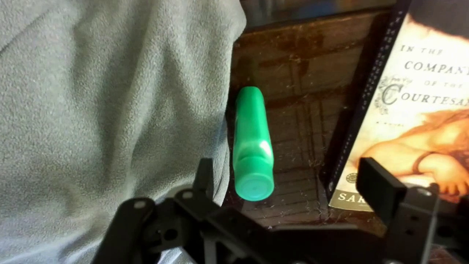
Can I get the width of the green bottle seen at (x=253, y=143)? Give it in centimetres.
About 2.4 centimetres across.

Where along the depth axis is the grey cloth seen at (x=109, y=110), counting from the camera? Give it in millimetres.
About 186 millimetres from the camera.

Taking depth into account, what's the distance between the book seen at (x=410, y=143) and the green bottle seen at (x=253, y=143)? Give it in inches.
Just about 5.7 inches.

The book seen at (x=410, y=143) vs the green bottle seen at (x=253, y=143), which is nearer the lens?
The nearer one is the green bottle.

